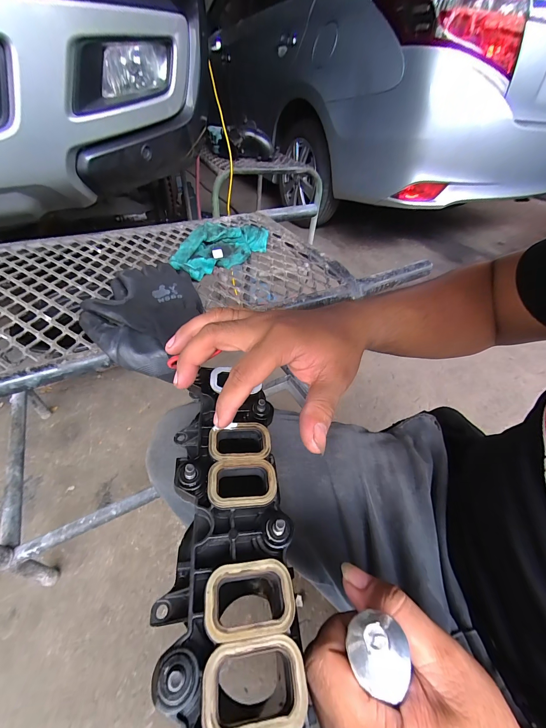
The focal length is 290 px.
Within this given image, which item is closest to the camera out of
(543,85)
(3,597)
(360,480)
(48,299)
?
(360,480)

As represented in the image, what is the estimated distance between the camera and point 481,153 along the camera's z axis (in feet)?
3.813

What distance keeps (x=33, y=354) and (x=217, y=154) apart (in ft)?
3.759

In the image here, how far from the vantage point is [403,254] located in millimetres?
1733

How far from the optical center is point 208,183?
2484 mm

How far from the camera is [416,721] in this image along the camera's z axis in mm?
128

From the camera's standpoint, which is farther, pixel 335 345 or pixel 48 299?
pixel 48 299

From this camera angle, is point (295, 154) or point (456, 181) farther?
point (295, 154)

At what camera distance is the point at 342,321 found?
23.8cm

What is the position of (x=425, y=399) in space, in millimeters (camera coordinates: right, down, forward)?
(508, 118, 949)

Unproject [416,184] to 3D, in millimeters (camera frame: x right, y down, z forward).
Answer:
(622, -780, 1237)

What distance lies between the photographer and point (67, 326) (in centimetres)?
37.1

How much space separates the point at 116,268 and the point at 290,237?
33.4 centimetres

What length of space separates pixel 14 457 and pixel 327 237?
1850 mm

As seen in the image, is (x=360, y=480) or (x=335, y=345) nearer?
(x=335, y=345)

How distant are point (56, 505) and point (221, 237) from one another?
70.9 cm

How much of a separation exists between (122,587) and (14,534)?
22.2 centimetres

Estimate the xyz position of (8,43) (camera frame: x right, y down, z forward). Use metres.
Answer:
(-0.365, -0.443, 0.394)

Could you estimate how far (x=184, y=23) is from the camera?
1.992 feet

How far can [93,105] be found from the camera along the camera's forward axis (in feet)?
1.677

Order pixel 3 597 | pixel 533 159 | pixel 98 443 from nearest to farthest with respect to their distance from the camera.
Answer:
pixel 3 597 < pixel 98 443 < pixel 533 159

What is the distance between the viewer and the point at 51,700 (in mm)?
464

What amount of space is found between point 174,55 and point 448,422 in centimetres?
89.0
